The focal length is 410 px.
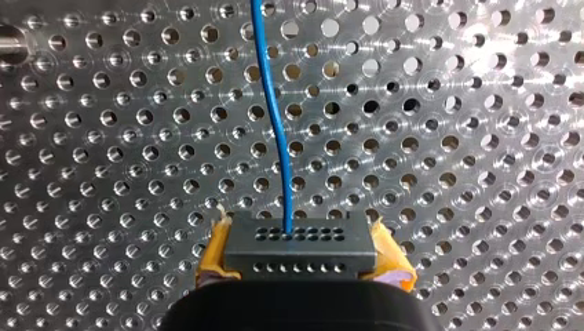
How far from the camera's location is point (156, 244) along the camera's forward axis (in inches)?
9.69

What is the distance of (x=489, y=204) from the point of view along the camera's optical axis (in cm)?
22.5

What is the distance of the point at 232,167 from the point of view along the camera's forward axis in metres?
0.228

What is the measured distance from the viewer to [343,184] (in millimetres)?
227

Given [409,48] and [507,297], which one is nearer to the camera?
[409,48]

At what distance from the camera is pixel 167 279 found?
254mm

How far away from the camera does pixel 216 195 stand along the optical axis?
234 millimetres

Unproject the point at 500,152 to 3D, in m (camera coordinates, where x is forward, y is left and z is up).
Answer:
(0.216, -0.107, 0.013)

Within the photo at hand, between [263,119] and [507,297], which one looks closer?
[263,119]

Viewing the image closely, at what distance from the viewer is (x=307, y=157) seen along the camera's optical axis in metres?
0.224

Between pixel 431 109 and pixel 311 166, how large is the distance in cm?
6.8

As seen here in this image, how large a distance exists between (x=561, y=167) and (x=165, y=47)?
21.2cm

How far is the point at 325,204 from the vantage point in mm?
231

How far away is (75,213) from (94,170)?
0.031 metres

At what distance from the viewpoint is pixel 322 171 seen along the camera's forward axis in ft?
0.740

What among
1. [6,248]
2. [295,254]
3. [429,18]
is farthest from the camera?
[6,248]

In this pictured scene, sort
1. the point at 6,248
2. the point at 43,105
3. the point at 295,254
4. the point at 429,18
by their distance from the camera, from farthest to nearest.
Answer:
the point at 6,248 > the point at 43,105 > the point at 429,18 > the point at 295,254

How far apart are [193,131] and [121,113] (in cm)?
3.9

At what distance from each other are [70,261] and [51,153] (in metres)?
0.067

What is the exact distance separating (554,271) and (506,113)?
3.80 inches

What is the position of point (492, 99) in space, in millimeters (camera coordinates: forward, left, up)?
(215, -103, 40)

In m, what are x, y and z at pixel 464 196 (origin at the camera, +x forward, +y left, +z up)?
(0.226, -0.093, -0.011)

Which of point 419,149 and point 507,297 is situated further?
point 507,297
